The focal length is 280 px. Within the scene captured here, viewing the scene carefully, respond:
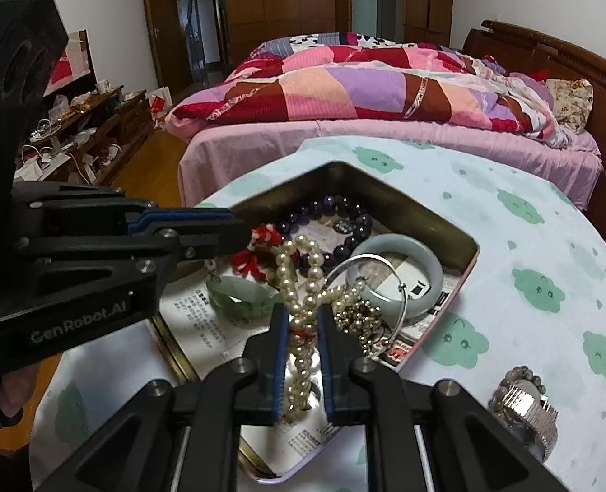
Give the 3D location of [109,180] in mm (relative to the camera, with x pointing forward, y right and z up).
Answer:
(1430, -1241, 416)

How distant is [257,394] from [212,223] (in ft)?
0.26

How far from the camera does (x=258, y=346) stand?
9.1 centimetres

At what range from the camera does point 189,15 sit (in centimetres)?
274.8

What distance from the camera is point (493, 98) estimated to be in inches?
31.97

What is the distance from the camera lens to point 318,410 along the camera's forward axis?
136 millimetres

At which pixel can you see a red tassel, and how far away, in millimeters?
[249,265], 190 millimeters

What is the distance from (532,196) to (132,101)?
2.26m

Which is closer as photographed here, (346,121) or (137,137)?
(346,121)

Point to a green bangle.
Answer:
(240, 295)

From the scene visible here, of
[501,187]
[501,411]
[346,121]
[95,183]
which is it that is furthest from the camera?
[95,183]

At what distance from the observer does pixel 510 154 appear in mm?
756

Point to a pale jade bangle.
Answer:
(402, 277)

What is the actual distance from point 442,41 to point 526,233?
11.533 feet

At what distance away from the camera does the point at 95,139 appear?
123.9cm

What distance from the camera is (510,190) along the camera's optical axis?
0.27m

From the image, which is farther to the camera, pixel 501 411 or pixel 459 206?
pixel 459 206

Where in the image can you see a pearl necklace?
(298,277)

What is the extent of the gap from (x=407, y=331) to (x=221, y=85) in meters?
0.98

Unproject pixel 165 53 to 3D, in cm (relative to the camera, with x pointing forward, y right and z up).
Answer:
(239.0, -163.1, 228.4)

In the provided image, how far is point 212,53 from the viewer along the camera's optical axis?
11.803ft

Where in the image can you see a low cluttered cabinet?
(81,132)

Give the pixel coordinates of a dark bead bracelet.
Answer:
[330, 223]
